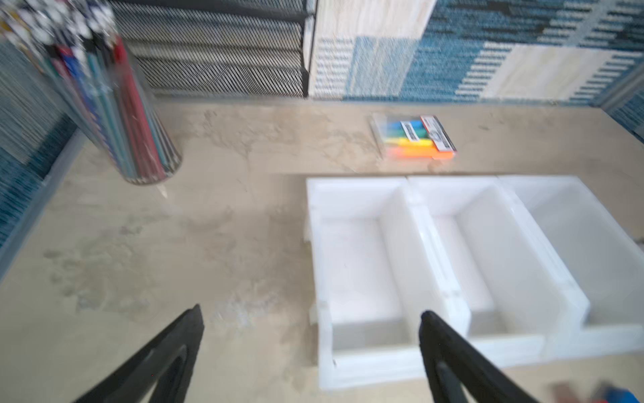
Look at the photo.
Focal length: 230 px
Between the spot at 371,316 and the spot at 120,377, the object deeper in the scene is the spot at 371,316.
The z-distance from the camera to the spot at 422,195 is 25.8 centimeters.
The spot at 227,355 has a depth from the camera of 22.8 centimeters.
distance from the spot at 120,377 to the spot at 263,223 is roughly 24.9 centimeters
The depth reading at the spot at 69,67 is 19.8 centimeters.
